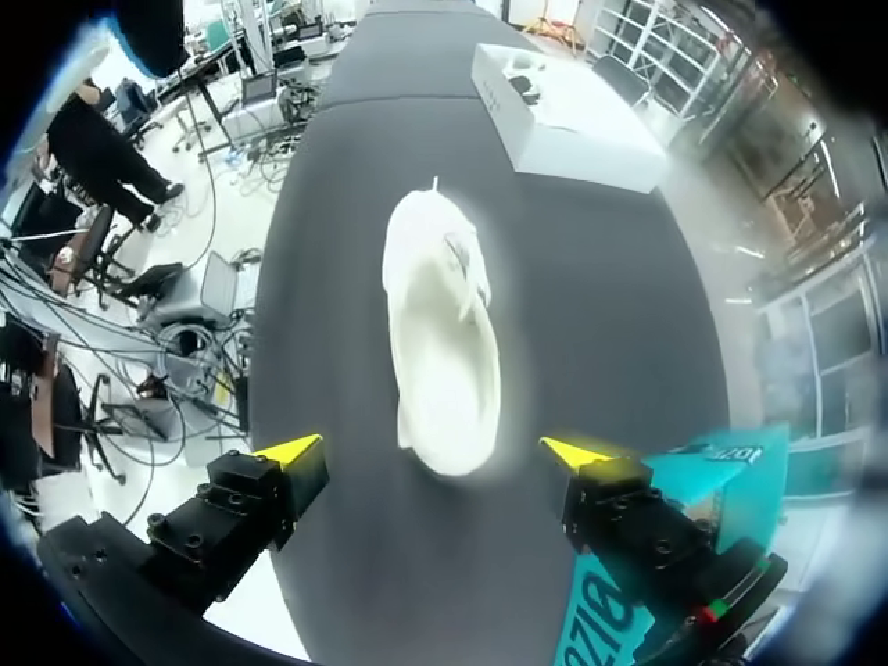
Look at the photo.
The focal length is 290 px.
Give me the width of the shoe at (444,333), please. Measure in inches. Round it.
3 inches
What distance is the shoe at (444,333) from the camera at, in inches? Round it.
9 inches
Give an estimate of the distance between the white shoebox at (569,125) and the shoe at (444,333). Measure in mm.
346 millimeters
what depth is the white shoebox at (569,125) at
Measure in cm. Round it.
29 centimeters
